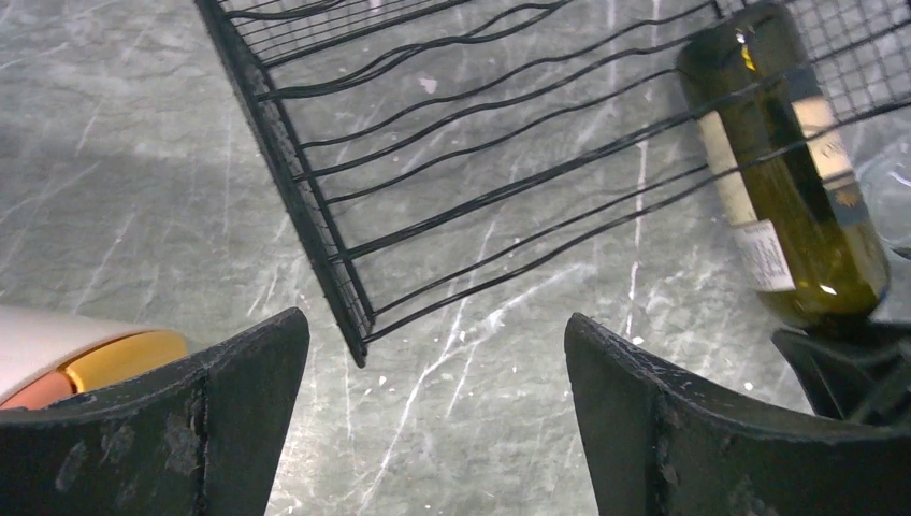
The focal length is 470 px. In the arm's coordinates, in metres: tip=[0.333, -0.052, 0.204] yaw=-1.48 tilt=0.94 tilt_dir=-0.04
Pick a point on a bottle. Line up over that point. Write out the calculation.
Bottle: pixel (795, 209)
Going straight down, the gripper lands at: (398, 294)
Gap right in the image ≈ 0.244 m
Gap up in the image ≈ 0.059 m
Image right, in the arm's axes = (cos(yaw), sin(yaw)) = (cos(-1.48), sin(-1.48)) = (0.091, -0.996)
Image up, in the arm's axes = (-sin(yaw), cos(yaw)) = (0.996, 0.091)
Move = gap right × image right + gap up × image up = 0.244 × (0.091, -0.996) + 0.059 × (0.996, 0.091) = (0.081, -0.238) m
Target = tip + move = (0.333, -0.052) + (0.081, -0.238) = (0.414, -0.290) m
Length of the move = √(0.081² + (-0.238)²) = 0.251 m
Lined up before moving (within 0.02 m)? 0.251 ≥ 0.02, so no
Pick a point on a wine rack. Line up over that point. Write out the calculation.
Wine rack: pixel (320, 56)
Going straight down, the gripper lands at: (398, 294)
Gap right in the image ≈ -0.060 m
Gap up in the image ≈ 0.172 m
Image right, in the arm's axes = (cos(yaw), sin(yaw)) = (cos(-1.48), sin(-1.48)) = (0.091, -0.996)
Image up, in the arm's axes = (-sin(yaw), cos(yaw)) = (0.996, 0.091)
Move = gap right × image right + gap up × image up = -0.060 × (0.091, -0.996) + 0.172 × (0.996, 0.091) = (0.166, 0.075) m
Target = tip + move = (0.333, -0.052) + (0.166, 0.075) = (0.499, 0.023) m
Length of the move = √(0.166² + 0.075²) = 0.182 m
Lined up before moving (within 0.02 m)? 0.182 ≥ 0.02, so no
